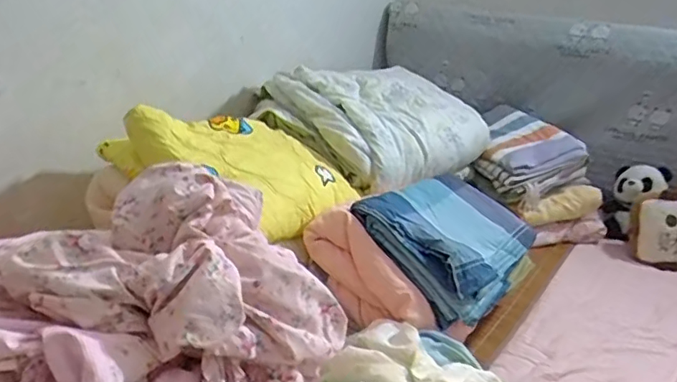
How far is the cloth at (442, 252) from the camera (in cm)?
108.8
